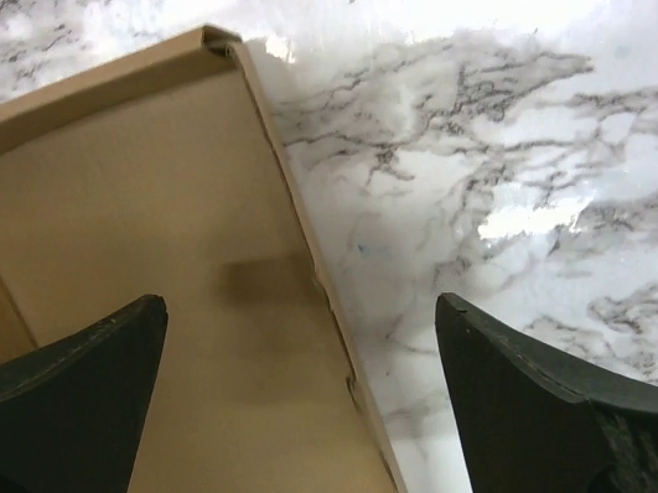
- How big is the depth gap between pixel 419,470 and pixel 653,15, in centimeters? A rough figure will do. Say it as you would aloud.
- six centimetres
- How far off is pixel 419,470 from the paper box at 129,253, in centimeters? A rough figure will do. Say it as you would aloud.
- fourteen centimetres
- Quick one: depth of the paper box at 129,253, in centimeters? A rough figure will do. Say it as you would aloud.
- eighteen centimetres
